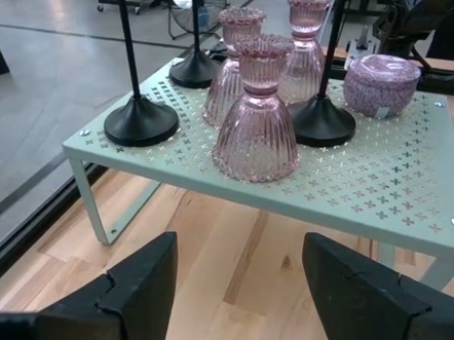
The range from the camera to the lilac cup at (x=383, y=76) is 29.2 centimetres.
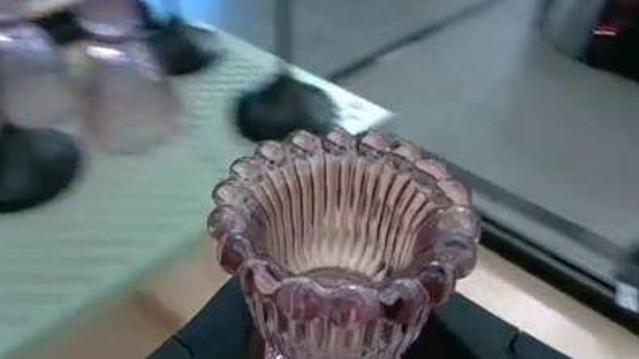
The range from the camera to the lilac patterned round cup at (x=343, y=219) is 10.1 centimetres.
